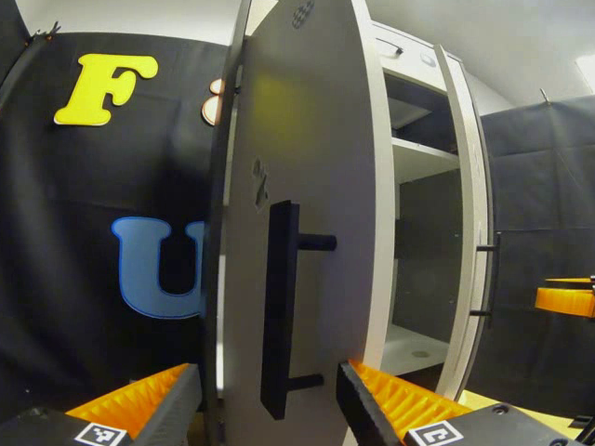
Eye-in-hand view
Give the depth of pixel (389, 339) relative to the camera. Round it. Reply in plain English.
Answer:
It's 64 cm away.
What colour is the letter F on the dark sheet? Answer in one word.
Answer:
Yellow
From the camera's viewpoint, is the shelf at (420, 158) closer in than pixel (504, 211)?
Answer:
Yes.
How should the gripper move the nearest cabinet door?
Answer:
Grip the dark bar handle firmly and swing the door slowly on its hinges.
What distance separates the point at (416, 347) from the camera? Round it. Reply in plain English.
Answer:
About 57 cm.
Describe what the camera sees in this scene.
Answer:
A pale cabinet stands open, with shelves inside and dark handles on its doors. Dark sheets hang on both sides, and colourful letter shapes are fixed to the one on the left. Orange ribbed gripper fingers reach in from the bottom of the view.
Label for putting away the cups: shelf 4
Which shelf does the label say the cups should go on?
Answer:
Shelf 4
